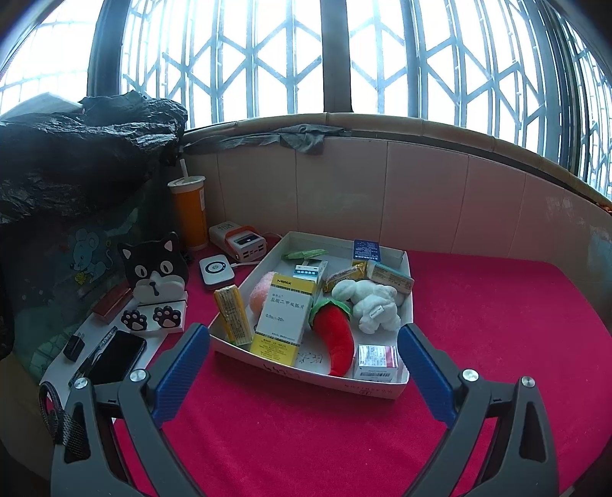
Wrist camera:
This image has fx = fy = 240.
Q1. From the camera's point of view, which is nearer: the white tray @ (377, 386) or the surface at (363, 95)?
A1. The white tray @ (377, 386) is nearer the lens.

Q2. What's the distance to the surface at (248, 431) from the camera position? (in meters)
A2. Maybe 0.200 meters.

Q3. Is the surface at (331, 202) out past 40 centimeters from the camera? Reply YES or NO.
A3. YES.

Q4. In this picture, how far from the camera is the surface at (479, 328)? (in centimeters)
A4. Close to 30.3 centimeters.

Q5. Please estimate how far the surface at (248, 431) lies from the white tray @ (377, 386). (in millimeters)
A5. About 148 millimeters, straight-line.

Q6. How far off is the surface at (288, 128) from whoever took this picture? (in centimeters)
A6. Close to 46.3 centimeters.

